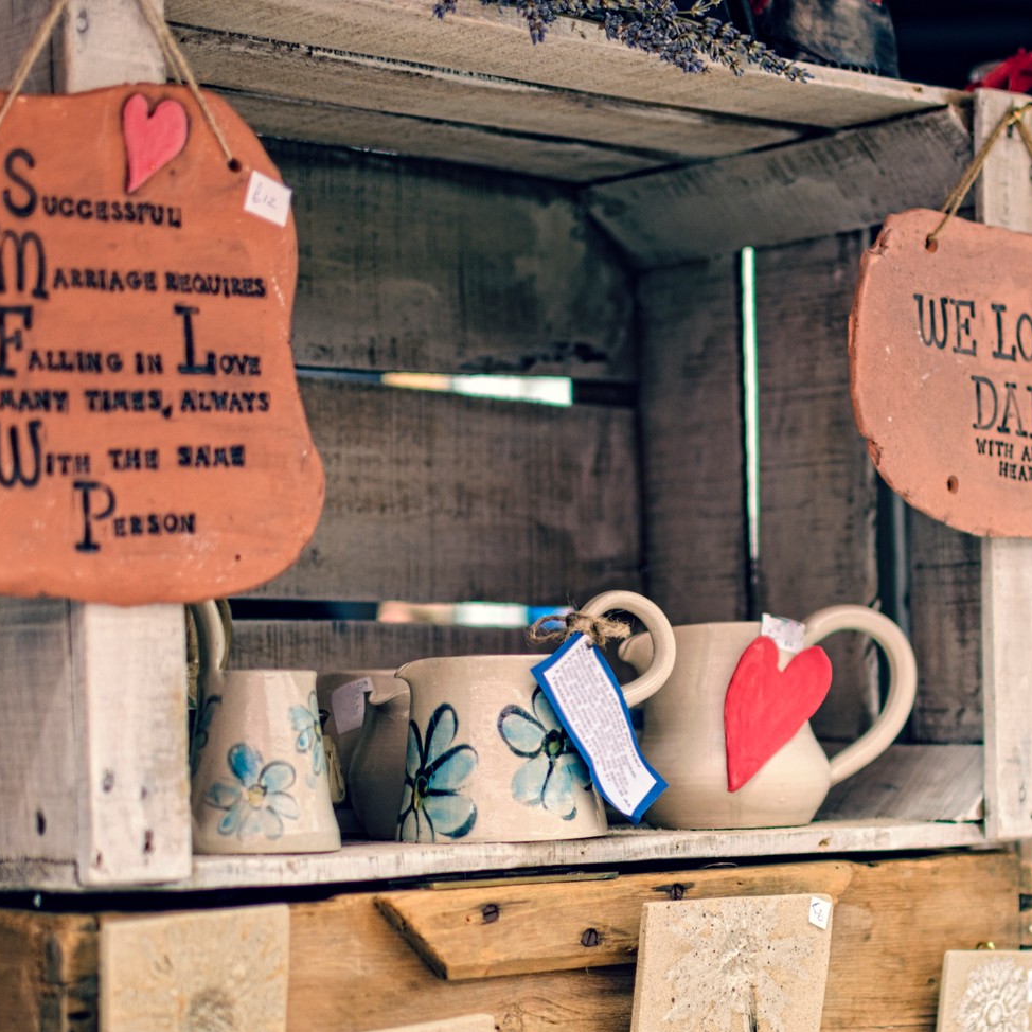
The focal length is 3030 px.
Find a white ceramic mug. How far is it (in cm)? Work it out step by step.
Location: (506, 744)
Opposite edges: (396, 829), (668, 620)
Apparent size = sqrt((668 - 396)**2 + (829 - 620)**2) = 343 px
Real size ~ 14.7 cm
Depth = focal length * real size / apparent size = 3030 * 14.7 / 343 = 129.9 cm
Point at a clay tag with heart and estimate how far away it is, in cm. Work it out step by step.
Location: (100, 357)
Opposite edges: (84, 96), (112, 601)
Apparent size = sqrt((112 - 84)**2 + (601 - 96)**2) = 506 px
Real size ~ 19.8 cm
Depth = focal length * real size / apparent size = 3030 * 19.8 / 506 = 118.6 cm
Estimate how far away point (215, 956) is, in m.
1.194
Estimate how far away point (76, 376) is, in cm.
118.0
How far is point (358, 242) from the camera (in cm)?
149.9
